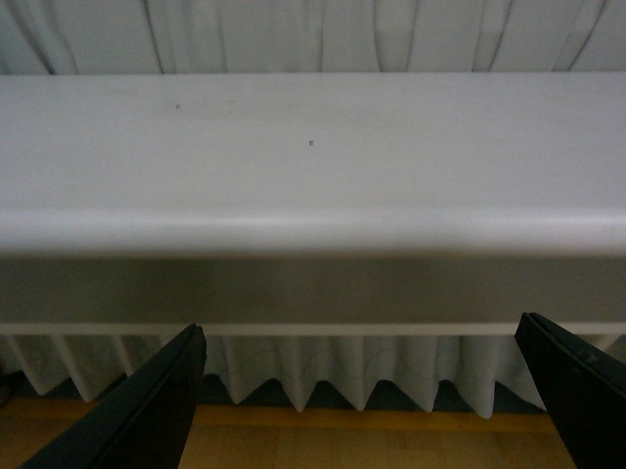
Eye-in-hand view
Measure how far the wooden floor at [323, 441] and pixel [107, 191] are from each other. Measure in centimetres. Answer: 72.0 cm
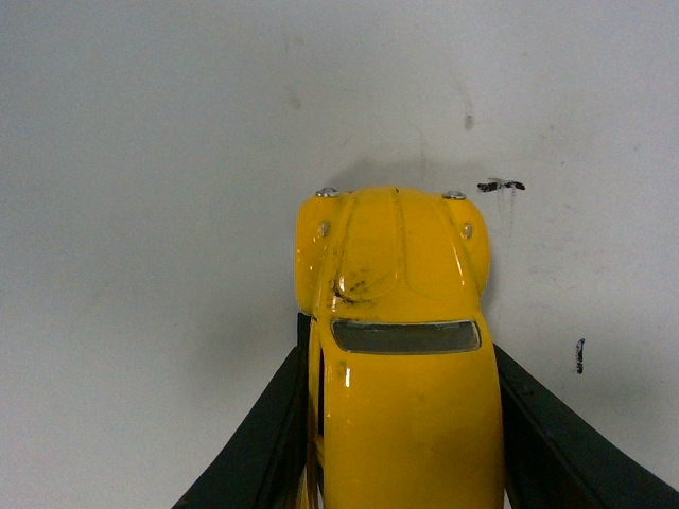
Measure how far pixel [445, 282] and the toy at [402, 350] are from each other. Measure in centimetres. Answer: 1.8 cm
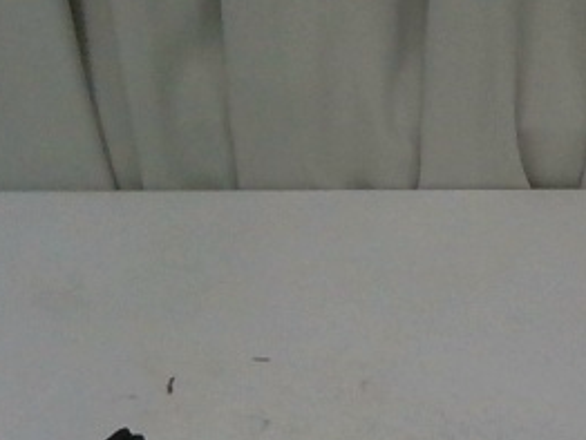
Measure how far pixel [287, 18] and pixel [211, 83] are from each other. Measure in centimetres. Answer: 8.1 cm
